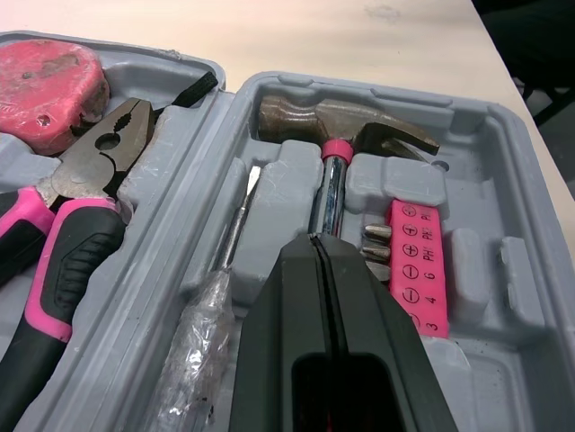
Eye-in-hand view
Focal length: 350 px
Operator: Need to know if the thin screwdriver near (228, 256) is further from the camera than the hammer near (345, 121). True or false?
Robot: False
